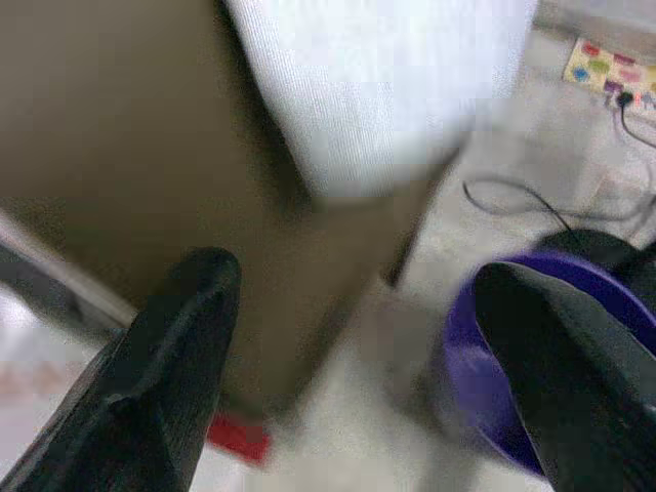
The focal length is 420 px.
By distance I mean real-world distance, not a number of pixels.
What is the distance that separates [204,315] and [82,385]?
0.84 inches

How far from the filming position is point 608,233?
2.722ft

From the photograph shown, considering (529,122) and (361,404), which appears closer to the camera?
(361,404)

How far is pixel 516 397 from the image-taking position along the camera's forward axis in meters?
0.086

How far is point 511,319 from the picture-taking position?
0.088m

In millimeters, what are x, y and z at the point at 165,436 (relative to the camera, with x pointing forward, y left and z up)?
(64, 26, -29)

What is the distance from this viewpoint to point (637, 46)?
3.572 ft

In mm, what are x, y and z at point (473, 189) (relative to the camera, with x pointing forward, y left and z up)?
(898, -298, 122)

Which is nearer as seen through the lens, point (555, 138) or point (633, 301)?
point (633, 301)

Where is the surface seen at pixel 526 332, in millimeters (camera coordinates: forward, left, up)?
(81, -37, -17)

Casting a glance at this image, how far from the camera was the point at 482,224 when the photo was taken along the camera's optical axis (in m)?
0.864

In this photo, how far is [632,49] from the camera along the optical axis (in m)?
1.085

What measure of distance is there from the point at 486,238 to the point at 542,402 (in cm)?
82.5

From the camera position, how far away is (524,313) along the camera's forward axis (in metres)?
0.082

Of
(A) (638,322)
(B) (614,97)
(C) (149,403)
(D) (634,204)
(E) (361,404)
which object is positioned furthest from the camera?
(B) (614,97)

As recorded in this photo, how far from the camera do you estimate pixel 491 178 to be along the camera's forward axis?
2.983 ft

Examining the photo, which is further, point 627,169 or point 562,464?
point 627,169

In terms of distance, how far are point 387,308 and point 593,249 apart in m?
0.415

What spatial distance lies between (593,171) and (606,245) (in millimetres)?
201

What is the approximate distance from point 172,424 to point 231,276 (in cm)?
3.3

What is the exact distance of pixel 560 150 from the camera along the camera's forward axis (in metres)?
0.944

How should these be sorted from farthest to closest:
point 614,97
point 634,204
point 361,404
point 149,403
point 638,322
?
point 614,97, point 634,204, point 361,404, point 638,322, point 149,403

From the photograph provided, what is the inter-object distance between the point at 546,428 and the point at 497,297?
2.9 cm
